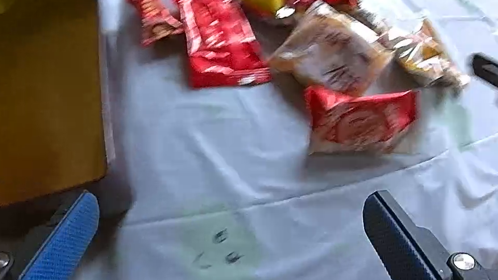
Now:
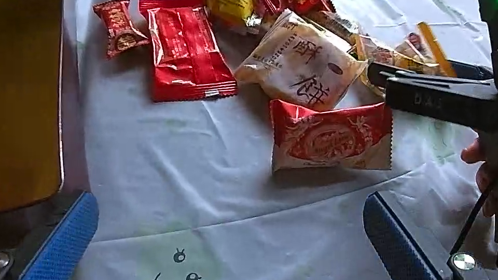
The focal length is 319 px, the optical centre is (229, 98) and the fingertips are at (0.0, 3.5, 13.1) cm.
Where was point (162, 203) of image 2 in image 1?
[202, 186]
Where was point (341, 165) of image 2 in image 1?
[371, 149]
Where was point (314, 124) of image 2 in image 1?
[346, 110]
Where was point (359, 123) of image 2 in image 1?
[387, 110]
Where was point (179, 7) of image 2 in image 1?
out of view
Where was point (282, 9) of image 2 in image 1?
[312, 1]
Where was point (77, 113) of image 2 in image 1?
[115, 99]
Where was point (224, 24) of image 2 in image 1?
[256, 15]
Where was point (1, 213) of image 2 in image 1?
[40, 198]
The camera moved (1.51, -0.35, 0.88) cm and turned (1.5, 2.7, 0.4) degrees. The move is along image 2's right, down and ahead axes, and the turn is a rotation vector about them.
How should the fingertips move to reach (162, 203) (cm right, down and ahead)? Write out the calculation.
Same point in image 1: (202, 186)
Lens distortion: too large to triangulate
Depth by eye ≈ 18.4 cm
Right of the camera ≈ -4.1 cm
Down from the camera ≈ 6.4 cm
From the fingertips = (right, down, depth) − fingertips = (-4.1, 6.4, 18.4) − (0.0, 3.5, 13.1) = (-4.1, 2.9, 5.3) cm
Between the fingers? no
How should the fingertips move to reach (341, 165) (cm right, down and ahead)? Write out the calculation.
Same point in image 1: (371, 149)
Lens distortion: too large to triangulate
Depth by eye ≈ 20.4 cm
Right of the camera ≈ 7.6 cm
Down from the camera ≈ 4.5 cm
From the fingertips = (right, down, depth) − fingertips = (7.6, 4.5, 20.4) − (0.0, 3.5, 13.1) = (7.6, 1.0, 7.3) cm
Between the fingers? no
